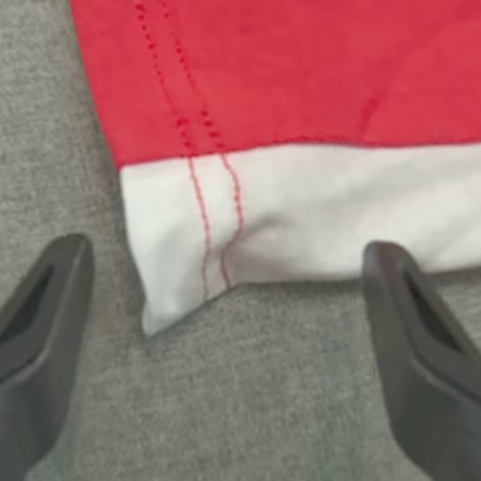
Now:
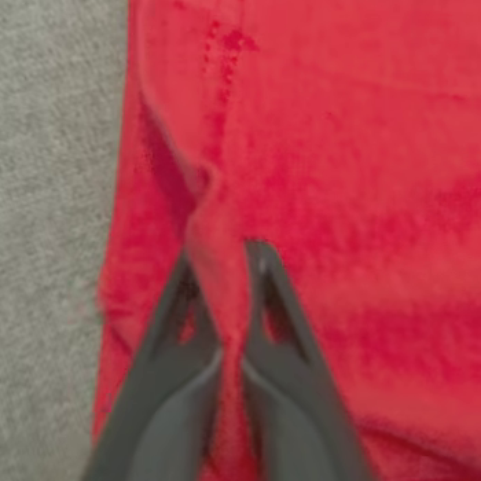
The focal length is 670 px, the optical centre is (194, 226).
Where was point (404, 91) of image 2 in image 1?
out of view
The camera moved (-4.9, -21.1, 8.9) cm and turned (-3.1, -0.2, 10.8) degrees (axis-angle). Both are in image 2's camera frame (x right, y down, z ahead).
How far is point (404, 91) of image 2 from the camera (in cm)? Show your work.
In image 1: out of view, so can't triangulate
Depth ≈ 12.0 cm
